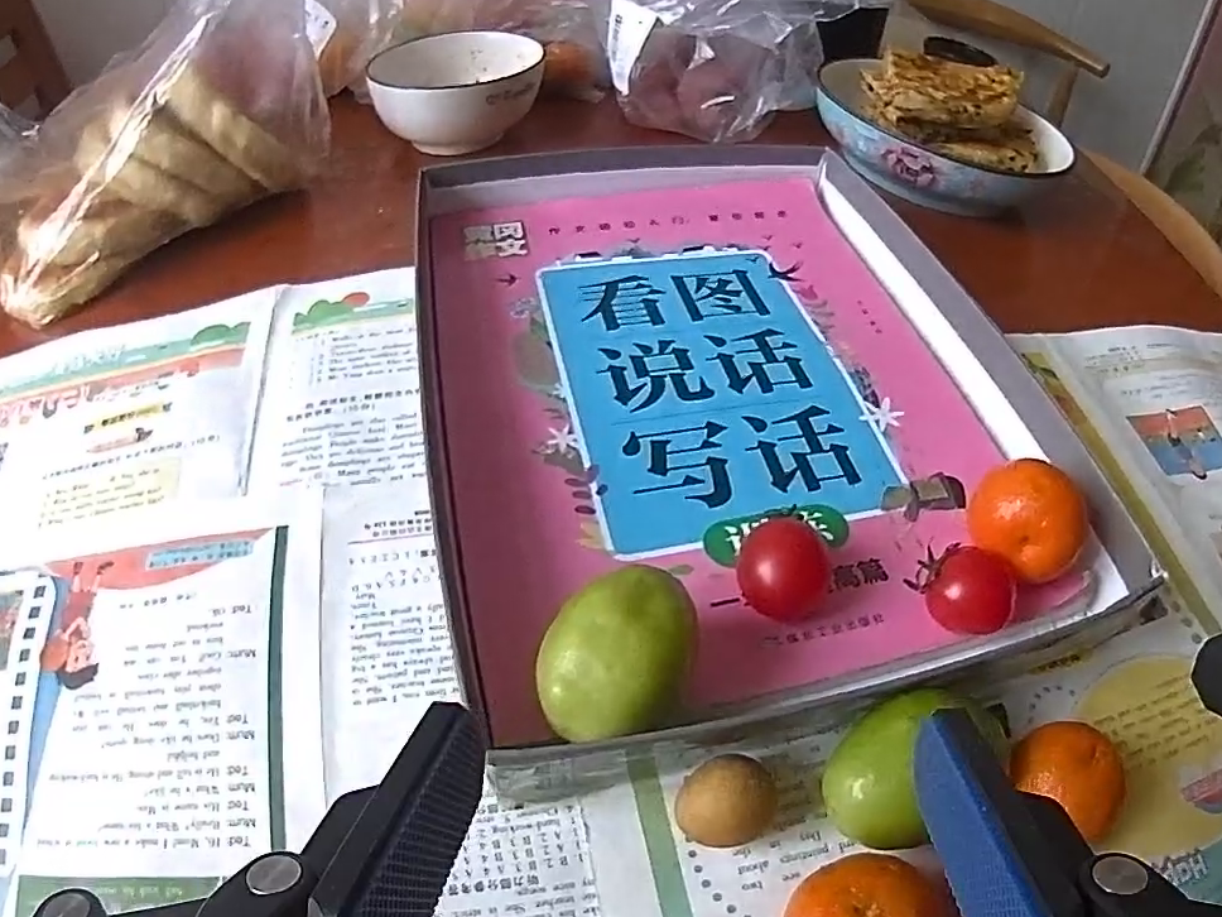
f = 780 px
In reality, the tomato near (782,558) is 1.1 inches wide.
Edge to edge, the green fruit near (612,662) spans 1.5 inches.
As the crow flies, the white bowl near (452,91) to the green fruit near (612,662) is 13.8 inches.
